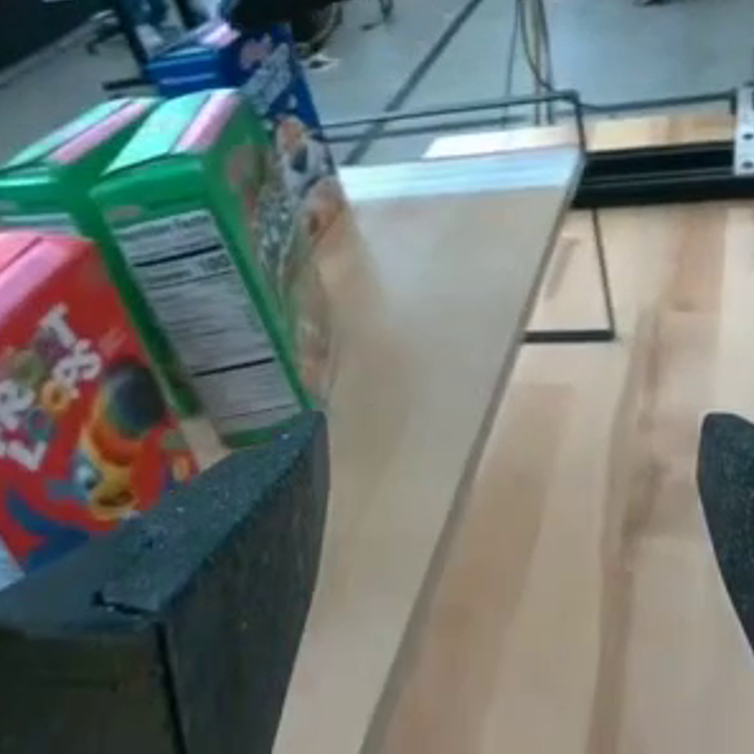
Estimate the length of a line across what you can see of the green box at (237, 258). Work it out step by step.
Physical size ≈ 6.8 cm
Opposite edges: (151, 303), (307, 223)
Size in pixels = √((307 - 151)² + (303 - 223)²) = 175 px
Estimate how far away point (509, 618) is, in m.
0.407
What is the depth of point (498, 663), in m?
0.388
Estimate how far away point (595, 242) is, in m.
0.662
